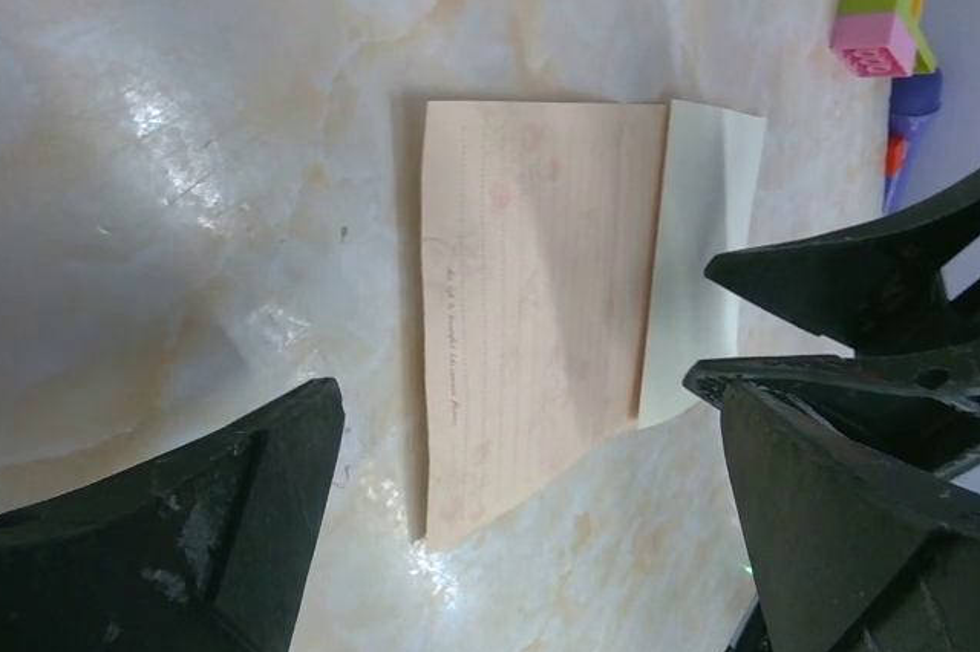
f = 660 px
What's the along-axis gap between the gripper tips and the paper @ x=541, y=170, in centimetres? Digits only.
9.7
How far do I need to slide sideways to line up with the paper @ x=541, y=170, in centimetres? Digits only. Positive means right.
0.5
